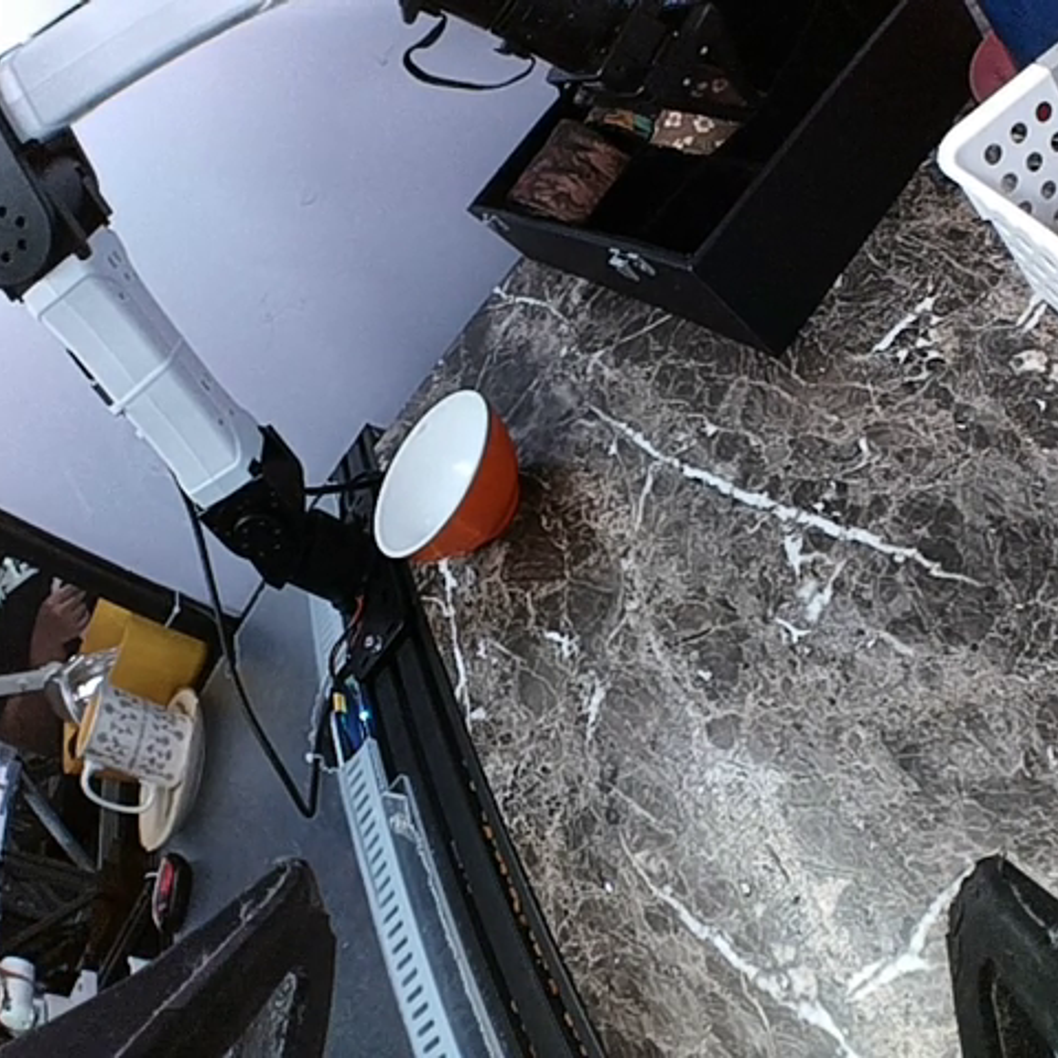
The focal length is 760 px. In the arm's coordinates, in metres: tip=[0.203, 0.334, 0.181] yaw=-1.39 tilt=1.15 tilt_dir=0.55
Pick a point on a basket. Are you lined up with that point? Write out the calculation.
Basket: pixel (1015, 153)
Going straight down, the gripper lands at: (978, 916)
Error right in the picture ≈ 0.101 m
Error up in the picture ≈ 0.248 m
Picture right, in the arm's axes = (cos(yaw), sin(yaw)) = (cos(-1.39), sin(-1.39)) = (0.180, -0.984)
Picture up, in the arm's axes = (-sin(yaw), cos(yaw)) = (0.984, 0.180)
Move = error right * picture right + error up * picture up = 0.101 * (0.180, -0.984) + 0.248 * (0.984, 0.180) = (0.262, -0.055) m
New position = tip + move = (0.203, 0.334) + (0.262, -0.055) = (0.465, 0.279) m
Distance to move = sqrt(0.262^2 + (-0.055)^2) = 0.268 m
Lined up (within 0.02 m)? 0.268 >= 0.02, so no
